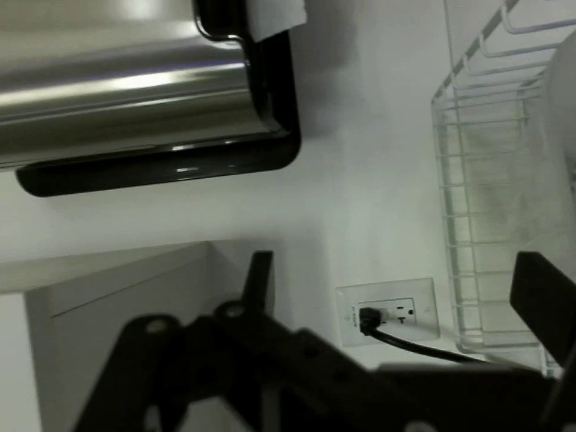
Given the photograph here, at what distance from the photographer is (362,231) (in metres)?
0.52

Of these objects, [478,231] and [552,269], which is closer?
[552,269]

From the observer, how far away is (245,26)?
383 millimetres

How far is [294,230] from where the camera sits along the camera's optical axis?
1.742 feet

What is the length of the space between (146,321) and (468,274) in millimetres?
449

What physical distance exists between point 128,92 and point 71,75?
47 mm

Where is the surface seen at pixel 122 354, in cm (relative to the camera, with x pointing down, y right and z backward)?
(3.1, -3.6, -9.9)

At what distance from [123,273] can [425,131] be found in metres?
0.36

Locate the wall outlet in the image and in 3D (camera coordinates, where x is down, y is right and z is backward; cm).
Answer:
(425,312), at (11.2, 16.0, -50.5)

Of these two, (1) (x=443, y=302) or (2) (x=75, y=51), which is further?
(1) (x=443, y=302)

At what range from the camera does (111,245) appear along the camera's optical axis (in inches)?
22.35

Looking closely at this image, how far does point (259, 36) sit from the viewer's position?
15.64 inches

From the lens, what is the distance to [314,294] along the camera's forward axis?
52.7 centimetres

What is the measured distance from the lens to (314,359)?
0.292ft

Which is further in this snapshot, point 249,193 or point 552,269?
point 249,193

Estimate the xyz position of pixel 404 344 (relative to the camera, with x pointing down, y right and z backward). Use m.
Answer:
(0.143, 0.130, -0.486)

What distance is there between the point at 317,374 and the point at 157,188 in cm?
50.7

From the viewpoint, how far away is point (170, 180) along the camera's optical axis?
54.4 cm
